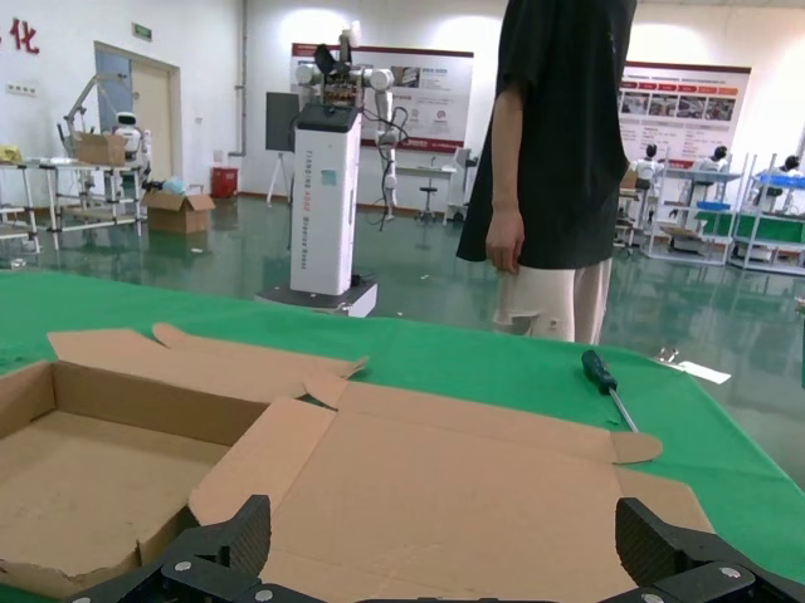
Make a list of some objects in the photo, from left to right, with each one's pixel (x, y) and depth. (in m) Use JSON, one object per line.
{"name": "white metal cart", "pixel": [18, 221], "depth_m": 4.258}
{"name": "white metal cart", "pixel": [87, 210], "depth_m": 4.742}
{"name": "brown cardboard box", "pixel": [92, 148], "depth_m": 4.543}
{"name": "brown cardboard box", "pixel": [105, 446], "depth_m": 0.432}
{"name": "white robot", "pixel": [137, 141], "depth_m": 5.094}
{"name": "green exit sign", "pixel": [141, 32], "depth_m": 5.652}
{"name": "brown cardboard box", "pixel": [167, 211], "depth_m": 5.123}
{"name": "red bin", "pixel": [224, 181], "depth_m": 6.806}
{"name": "black display board", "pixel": [281, 108], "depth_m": 6.269}
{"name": "white robot", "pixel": [336, 97], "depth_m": 2.569}
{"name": "brown cardboard box", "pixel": [375, 491], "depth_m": 0.332}
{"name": "wall poster", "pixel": [433, 87], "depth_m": 6.389}
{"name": "screwdriver", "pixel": [594, 366], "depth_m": 0.650}
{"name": "wall poster", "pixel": [688, 111], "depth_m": 5.976}
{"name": "white robot", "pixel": [693, 191], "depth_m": 5.881}
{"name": "white metal cart", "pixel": [713, 249], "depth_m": 5.985}
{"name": "white metal cart", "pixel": [760, 253], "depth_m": 5.702}

